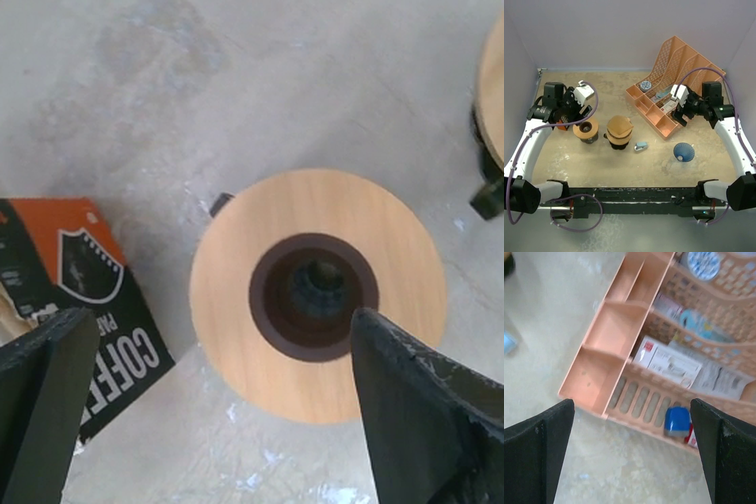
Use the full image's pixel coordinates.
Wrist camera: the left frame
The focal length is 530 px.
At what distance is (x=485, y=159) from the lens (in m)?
0.312

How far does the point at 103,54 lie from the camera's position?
361 mm

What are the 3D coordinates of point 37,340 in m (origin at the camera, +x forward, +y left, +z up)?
(0.112, 0.046, -0.019)

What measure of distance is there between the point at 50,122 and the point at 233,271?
0.208 m

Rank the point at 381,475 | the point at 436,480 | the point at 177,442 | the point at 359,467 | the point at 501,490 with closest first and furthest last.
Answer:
the point at 501,490 < the point at 436,480 < the point at 381,475 < the point at 359,467 < the point at 177,442

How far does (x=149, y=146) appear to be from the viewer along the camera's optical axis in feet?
1.178

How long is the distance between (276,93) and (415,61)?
0.289 feet

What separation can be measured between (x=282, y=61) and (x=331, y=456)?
25.8 cm

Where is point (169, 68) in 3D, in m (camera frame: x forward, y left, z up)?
(0.352, 0.057, 0.125)

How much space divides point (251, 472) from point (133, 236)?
0.180 meters

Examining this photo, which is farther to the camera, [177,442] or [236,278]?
[177,442]

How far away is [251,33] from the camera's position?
0.338m

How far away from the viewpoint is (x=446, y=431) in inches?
3.16

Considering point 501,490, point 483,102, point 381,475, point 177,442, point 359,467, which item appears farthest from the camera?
point 177,442

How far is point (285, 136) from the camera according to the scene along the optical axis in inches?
13.35

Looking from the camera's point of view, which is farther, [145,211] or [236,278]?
[145,211]

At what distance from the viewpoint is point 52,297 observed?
272mm

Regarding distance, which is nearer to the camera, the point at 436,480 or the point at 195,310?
the point at 436,480

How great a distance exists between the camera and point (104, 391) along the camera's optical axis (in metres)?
0.276

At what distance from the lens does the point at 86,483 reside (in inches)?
15.34

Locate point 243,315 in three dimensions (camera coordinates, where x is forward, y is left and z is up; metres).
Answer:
(0.255, 0.004, -0.030)

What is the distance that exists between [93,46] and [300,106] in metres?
0.154

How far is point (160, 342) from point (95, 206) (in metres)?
0.105
